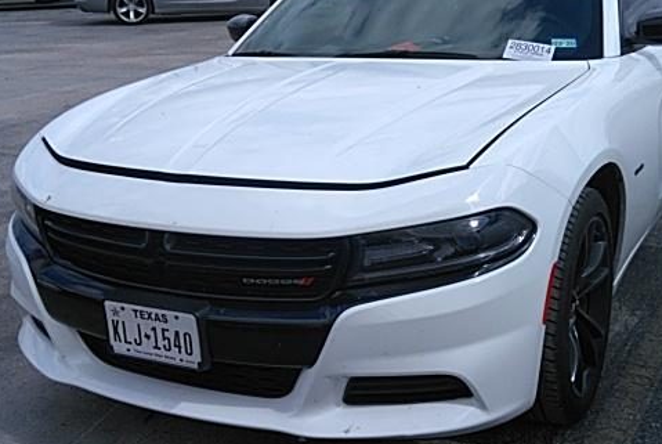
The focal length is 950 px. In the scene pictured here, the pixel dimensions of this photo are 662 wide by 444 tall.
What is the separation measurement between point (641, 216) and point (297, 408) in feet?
5.56

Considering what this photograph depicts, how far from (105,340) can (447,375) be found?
964 millimetres

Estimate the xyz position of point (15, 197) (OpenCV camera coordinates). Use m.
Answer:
(-1.00, -0.08, 3.03)

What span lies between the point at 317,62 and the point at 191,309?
1.53 metres

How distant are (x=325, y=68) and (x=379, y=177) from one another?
1.24m

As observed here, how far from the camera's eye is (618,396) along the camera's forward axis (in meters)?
3.19

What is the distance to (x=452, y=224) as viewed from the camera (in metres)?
2.42

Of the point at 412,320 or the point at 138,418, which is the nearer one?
the point at 412,320

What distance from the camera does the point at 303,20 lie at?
4201 mm

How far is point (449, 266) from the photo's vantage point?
7.91 ft

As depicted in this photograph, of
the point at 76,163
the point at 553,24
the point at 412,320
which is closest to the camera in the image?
the point at 412,320

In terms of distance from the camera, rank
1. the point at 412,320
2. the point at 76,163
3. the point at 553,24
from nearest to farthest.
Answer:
the point at 412,320
the point at 76,163
the point at 553,24

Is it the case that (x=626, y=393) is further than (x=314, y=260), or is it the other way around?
(x=626, y=393)

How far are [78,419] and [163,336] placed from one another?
0.79m

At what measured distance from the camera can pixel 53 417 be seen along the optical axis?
126 inches

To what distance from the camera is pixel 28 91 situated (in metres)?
10.0

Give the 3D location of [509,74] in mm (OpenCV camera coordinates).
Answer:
(626, -519, 3334)

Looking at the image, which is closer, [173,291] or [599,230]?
[173,291]

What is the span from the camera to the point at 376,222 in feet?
7.83

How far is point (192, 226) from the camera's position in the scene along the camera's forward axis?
2458mm

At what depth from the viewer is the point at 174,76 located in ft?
12.6

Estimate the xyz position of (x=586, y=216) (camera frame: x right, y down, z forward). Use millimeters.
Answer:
(755, -16, 2806)

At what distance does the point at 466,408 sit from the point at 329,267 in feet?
1.75
